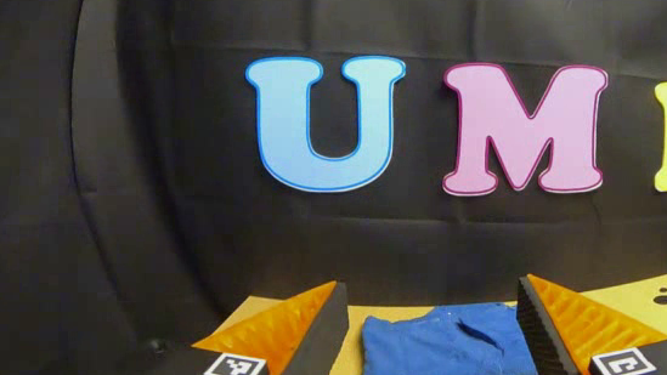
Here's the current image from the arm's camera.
Input: Depth check: which is nearer the camera, pixel [383, 346] or pixel [255, 293]? Tell me briefly.
Output: For pixel [383, 346] versus pixel [255, 293], closer to the camera is pixel [383, 346].
Input: For this image, determine the depth of pixel [229, 257]. Tell me briefly.
Output: From the lens, pixel [229, 257] is about 94.2 centimetres away.
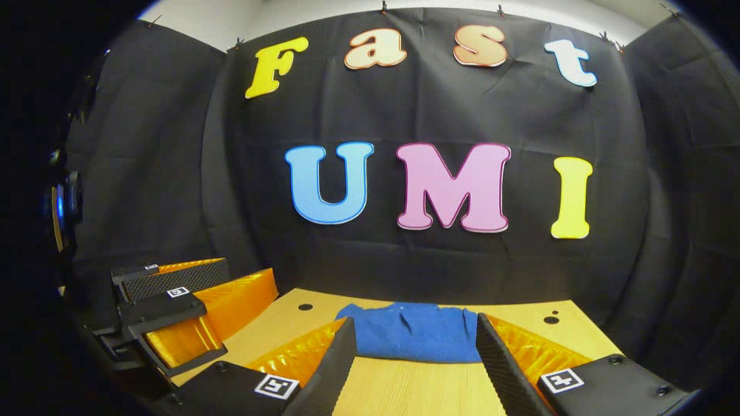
Input: Depth check: which is nearer the camera, the garment at [416, 333] or pixel [373, 403]? Tell me briefly.
Output: For the garment at [416, 333] versus pixel [373, 403], closer to the camera is pixel [373, 403].
Input: For this image, determine the depth of pixel [288, 314]. Tell me briefly.
Output: From the lens, pixel [288, 314] is about 74.4 centimetres away.
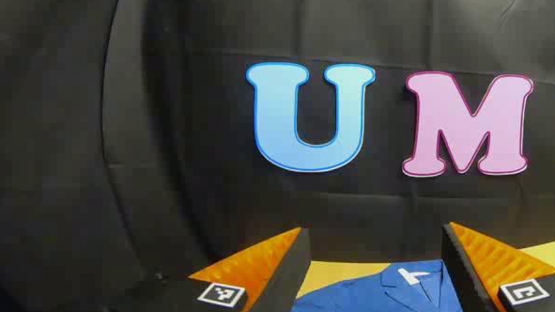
Input: For this image, determine the depth of pixel [288, 224]. Tell me briefly.
Output: From the lens, pixel [288, 224] is about 84.5 centimetres away.
